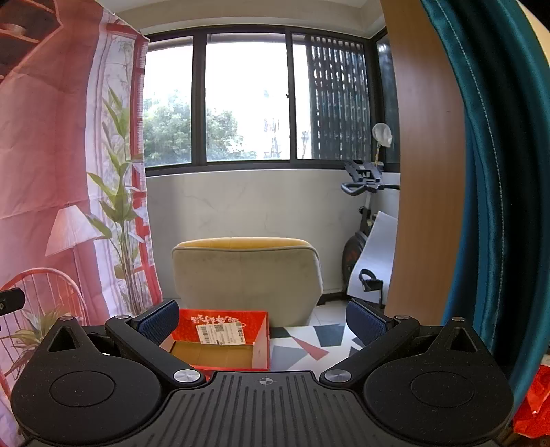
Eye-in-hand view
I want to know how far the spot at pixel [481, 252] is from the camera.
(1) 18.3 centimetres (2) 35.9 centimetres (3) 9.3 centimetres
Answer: (2)
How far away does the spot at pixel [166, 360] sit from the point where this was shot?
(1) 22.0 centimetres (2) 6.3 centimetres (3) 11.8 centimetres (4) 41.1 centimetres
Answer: (2)
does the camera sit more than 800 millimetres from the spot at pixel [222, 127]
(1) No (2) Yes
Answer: (2)
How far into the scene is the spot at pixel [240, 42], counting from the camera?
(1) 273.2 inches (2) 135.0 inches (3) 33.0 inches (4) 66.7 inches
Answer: (4)
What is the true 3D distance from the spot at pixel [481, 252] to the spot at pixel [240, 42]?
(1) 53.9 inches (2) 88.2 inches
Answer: (2)
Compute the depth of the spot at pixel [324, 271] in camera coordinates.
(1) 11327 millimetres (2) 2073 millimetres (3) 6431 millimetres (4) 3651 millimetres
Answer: (2)
